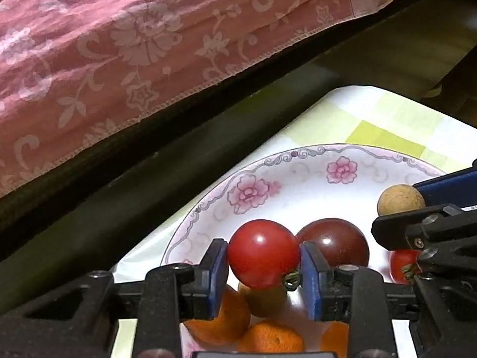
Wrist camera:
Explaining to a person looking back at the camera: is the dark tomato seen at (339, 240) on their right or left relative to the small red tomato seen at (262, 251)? left
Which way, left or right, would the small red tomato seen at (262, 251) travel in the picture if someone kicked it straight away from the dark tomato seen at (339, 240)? left
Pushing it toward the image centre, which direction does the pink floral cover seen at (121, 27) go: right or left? right
